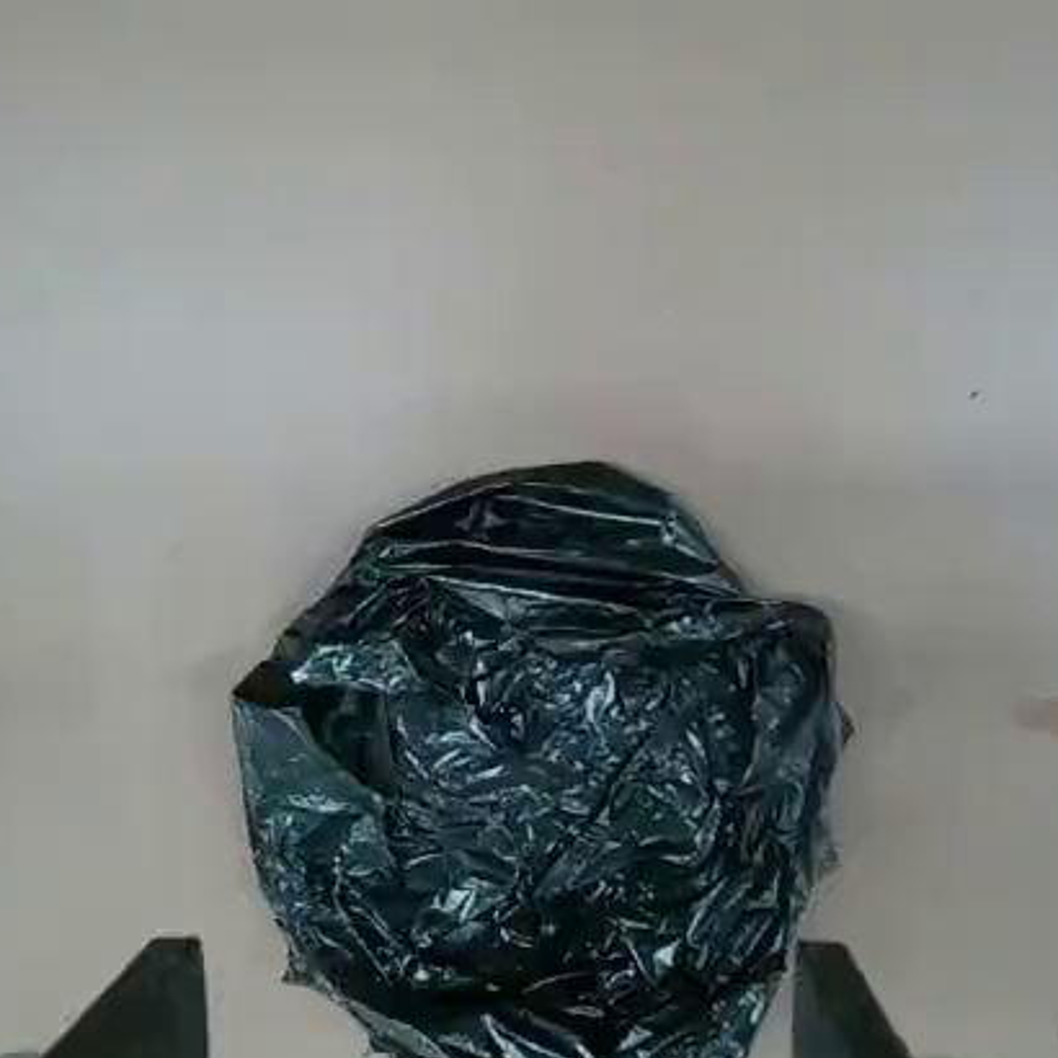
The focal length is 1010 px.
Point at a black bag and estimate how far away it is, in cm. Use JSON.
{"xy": [543, 801], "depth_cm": 57.5}
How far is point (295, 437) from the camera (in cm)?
54.5
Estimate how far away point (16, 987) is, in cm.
61.7
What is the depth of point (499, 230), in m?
0.522
